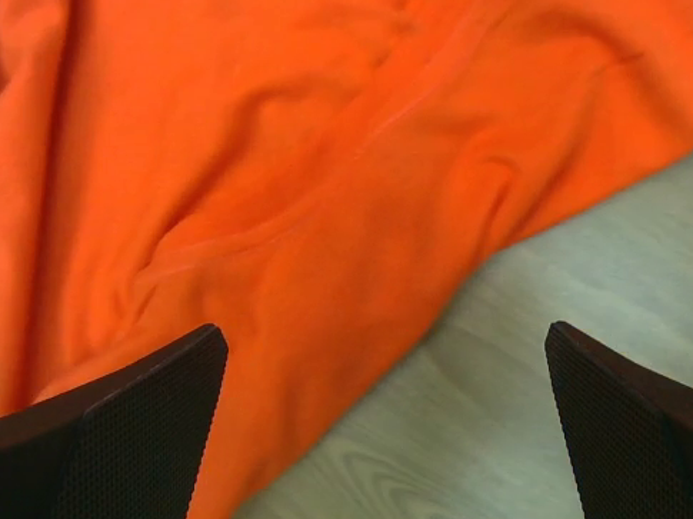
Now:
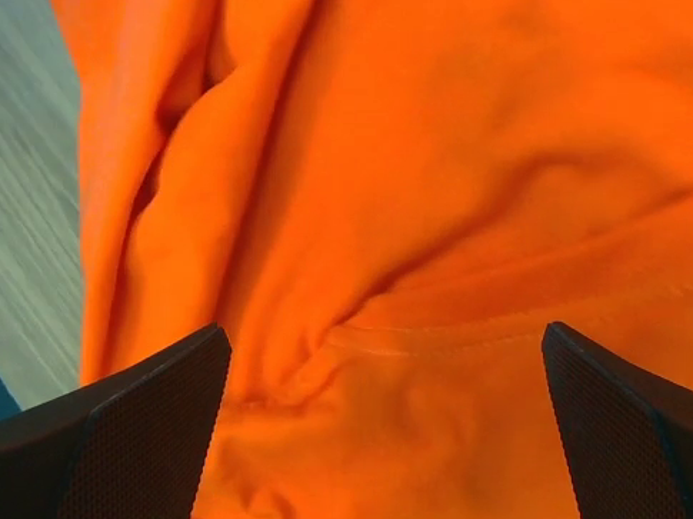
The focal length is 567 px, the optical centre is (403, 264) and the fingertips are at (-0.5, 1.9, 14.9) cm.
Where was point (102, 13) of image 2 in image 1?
out of view
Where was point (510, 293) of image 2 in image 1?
[265, 202]
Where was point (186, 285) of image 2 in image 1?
out of view
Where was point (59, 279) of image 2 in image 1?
out of view
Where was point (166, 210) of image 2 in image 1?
out of view
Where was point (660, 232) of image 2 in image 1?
[347, 122]
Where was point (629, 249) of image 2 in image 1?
[331, 139]
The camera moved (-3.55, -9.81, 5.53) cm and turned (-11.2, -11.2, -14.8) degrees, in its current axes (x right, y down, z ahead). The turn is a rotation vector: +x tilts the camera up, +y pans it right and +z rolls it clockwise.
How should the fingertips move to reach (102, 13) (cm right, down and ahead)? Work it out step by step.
Same point in image 1: out of view, so can't triangulate
Depth ≈ 22.3 cm
Right of the camera ≈ -12.0 cm
Down from the camera ≈ -10.0 cm
Offset = (right, down, depth) - fingertips = (-12.0, -10.0, 22.3) - (-0.5, 1.9, 14.9) = (-11.5, -11.9, 7.4) cm
Is that point where the fingertips would close? no
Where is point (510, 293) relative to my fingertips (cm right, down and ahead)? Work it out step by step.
Same point in image 1: (265, 202)
Lens distortion: small
Corrected for the turn = (265, 202) rotated by (11.2, 11.2, 14.8) degrees = (409, 70)
Parallax in y = 70 - 293 = -223 px
Pixels from centre = 70 - 264 = -194 px
Depth = (focal length · move down - pixels from centre · move ahead) / parallax = (567 · (-9.81) - (-194) · 5.53) / (-223) = (-5562.27 - (-1072.82)) / (-223) = -4489.45 / (-223) = 20.1 cm
Right of the camera = (x - centre x) · depth / focal length = (510 - 403) · 20.1 / 567 = 3.8 cm
Down from the camera = (y - centre y) · depth / focal length = (293 - 264) · 20.1 / 567 = 1.0 cm
Offset = (right, down, depth) - fingertips = (3.8, 1.0, 20.1) - (-0.5, 1.9, 14.9) = (4.3, -0.9, 5.2) cm
Is that point where the fingertips would close? no
